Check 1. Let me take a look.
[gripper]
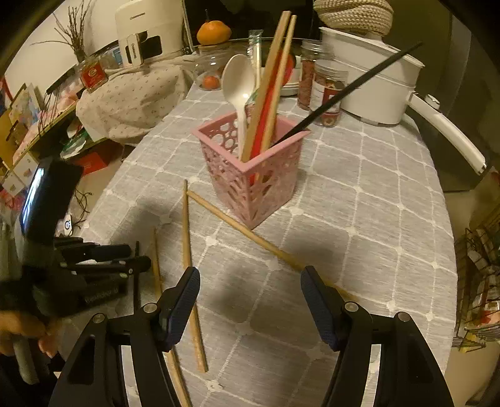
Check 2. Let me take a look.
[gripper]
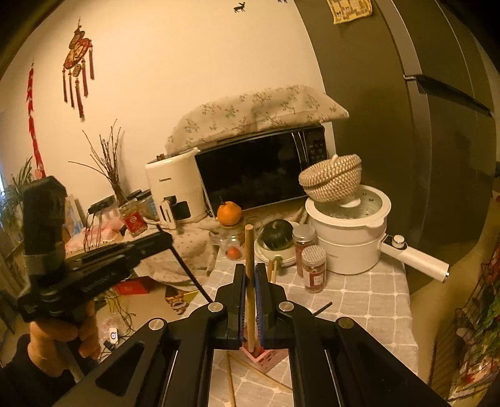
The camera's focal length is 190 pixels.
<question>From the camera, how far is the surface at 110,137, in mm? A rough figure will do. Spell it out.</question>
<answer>Seven hundred sixty-seven millimetres</answer>
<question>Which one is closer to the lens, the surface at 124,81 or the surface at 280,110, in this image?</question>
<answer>The surface at 280,110</answer>
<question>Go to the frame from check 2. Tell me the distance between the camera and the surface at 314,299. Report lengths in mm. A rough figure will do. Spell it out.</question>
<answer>Four hundred thirty-three millimetres</answer>
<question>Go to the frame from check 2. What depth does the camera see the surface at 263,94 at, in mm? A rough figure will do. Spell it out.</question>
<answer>Four hundred eighty-nine millimetres</answer>
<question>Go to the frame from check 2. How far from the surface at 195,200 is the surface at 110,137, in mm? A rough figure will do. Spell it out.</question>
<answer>Six hundred sixty-one millimetres</answer>
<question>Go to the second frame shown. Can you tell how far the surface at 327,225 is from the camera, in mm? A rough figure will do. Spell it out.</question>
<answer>Four hundred eleven millimetres</answer>
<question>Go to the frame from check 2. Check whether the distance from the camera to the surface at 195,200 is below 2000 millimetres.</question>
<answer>Yes</answer>
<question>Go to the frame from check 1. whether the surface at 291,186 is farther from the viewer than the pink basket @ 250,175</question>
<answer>Yes</answer>
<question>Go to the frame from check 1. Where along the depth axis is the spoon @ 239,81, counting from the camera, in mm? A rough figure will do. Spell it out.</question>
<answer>One hundred forty-nine millimetres</answer>
